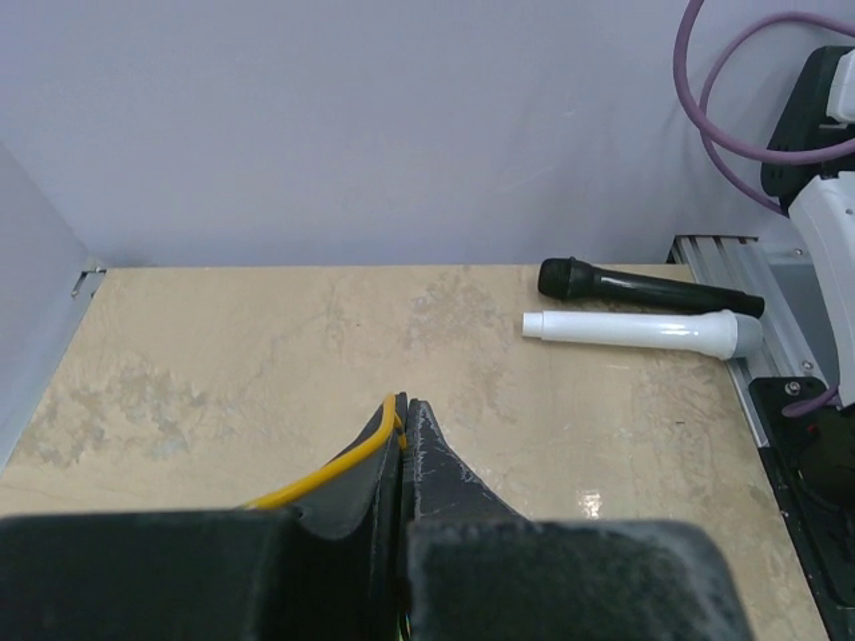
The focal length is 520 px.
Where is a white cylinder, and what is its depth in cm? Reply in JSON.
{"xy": [726, 334], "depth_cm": 50.3}
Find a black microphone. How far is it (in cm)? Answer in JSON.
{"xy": [565, 279], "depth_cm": 55.1}
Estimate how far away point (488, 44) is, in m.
0.45
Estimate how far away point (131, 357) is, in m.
0.55
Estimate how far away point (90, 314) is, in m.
0.59
